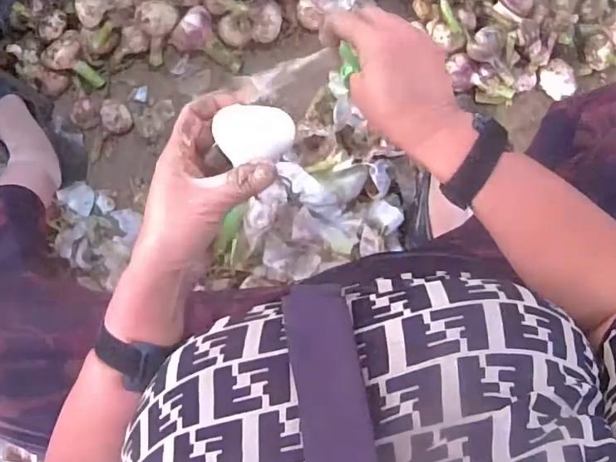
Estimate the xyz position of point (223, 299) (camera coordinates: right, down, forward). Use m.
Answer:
(-0.076, 0.064, 0.464)

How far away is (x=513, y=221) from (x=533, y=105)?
0.459 metres

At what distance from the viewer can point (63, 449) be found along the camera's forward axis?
0.314 metres

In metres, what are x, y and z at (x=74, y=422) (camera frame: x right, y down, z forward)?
(-0.158, 0.144, 0.319)

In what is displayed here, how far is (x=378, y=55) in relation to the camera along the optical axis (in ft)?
1.089

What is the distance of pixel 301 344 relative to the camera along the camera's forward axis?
0.269m

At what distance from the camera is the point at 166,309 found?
1.101ft

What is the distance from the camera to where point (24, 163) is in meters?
0.555

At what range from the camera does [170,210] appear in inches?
12.94

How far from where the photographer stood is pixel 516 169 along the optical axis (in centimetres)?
34.1

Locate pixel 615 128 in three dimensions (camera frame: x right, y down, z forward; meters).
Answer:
(0.289, -0.079, 0.403)

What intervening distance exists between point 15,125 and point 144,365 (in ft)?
1.455

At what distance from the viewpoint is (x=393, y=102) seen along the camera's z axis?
0.337 meters

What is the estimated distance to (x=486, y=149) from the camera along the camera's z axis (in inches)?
12.93
